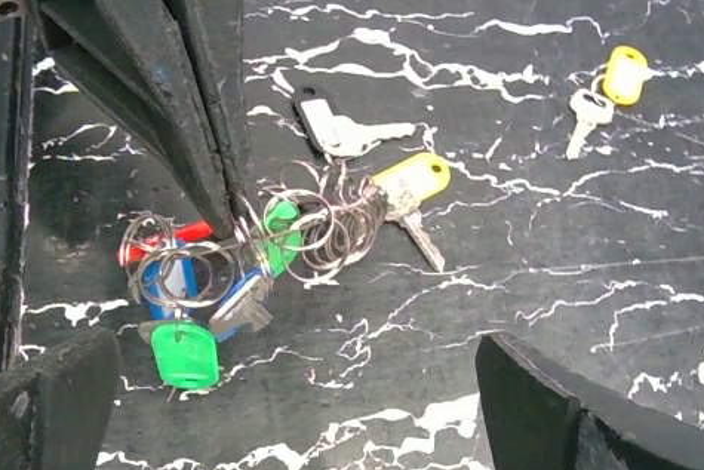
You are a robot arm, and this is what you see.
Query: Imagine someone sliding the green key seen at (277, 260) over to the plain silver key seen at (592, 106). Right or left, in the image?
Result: Right
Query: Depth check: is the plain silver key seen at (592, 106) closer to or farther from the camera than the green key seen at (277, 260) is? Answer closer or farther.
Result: Farther
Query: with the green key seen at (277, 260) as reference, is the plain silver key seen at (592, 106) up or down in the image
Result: Up
